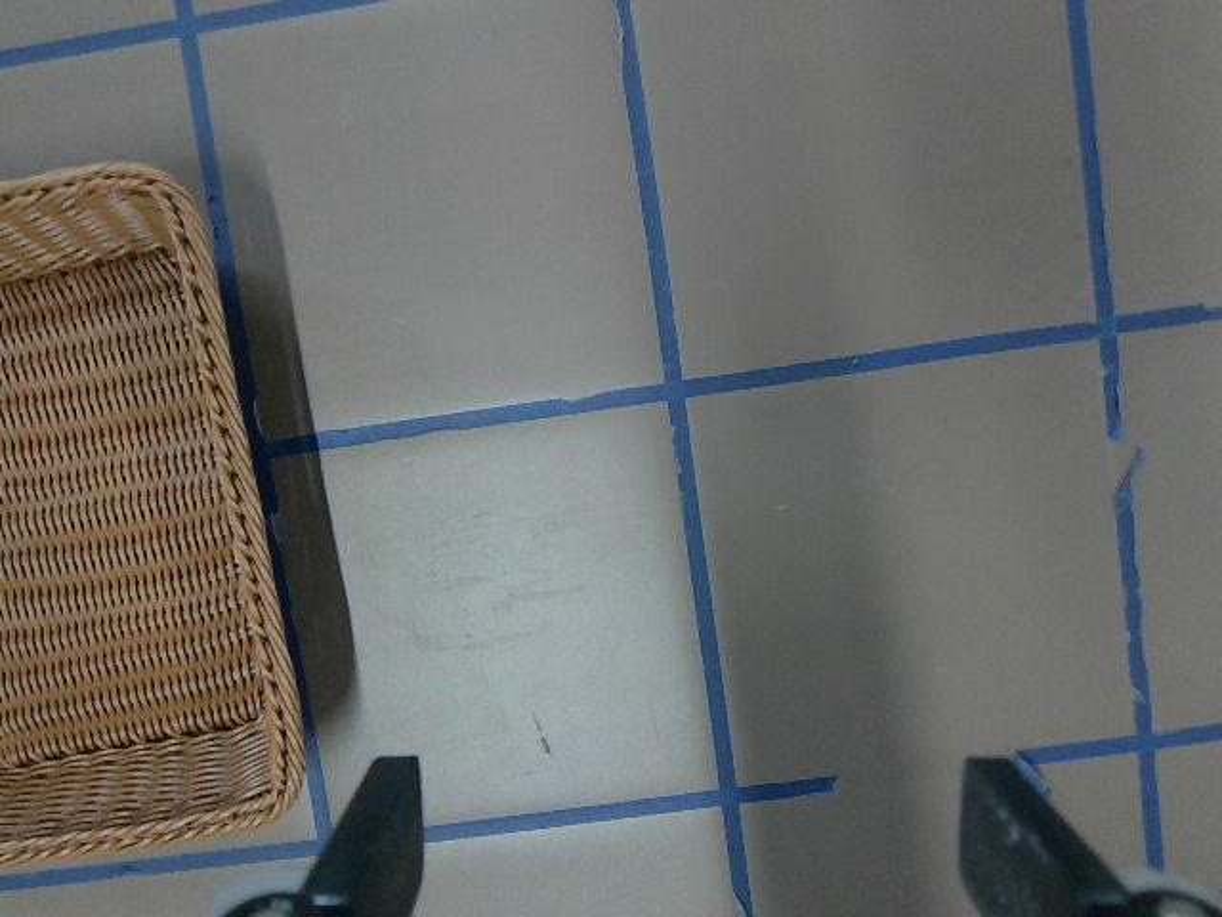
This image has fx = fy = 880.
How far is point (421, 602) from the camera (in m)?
0.510
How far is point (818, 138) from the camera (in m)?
0.482
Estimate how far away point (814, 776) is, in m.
0.513
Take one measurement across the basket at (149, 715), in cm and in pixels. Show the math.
Physical span ~ 33.6 cm
Edges: (151, 170), (151, 843)
Apparent span = 843 - 170 = 673 px
